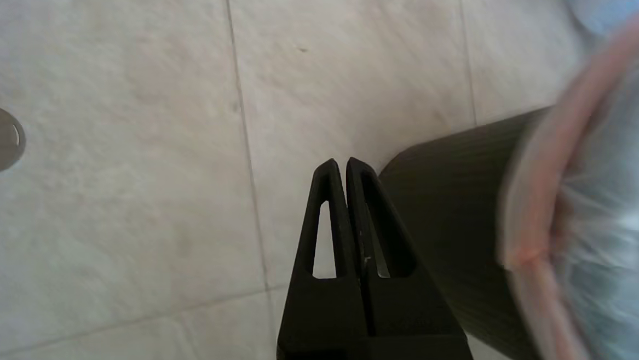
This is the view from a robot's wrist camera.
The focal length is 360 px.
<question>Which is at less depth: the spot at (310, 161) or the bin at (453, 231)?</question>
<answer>the bin at (453, 231)</answer>
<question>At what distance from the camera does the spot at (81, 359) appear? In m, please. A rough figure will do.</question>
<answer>0.31 metres</answer>
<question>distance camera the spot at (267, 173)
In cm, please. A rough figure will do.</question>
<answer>38 centimetres</answer>
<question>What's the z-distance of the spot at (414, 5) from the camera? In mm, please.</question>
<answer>455 millimetres</answer>
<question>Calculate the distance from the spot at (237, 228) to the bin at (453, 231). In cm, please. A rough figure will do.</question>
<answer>21 centimetres</answer>
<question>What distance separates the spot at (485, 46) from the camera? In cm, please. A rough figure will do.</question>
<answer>49 centimetres</answer>
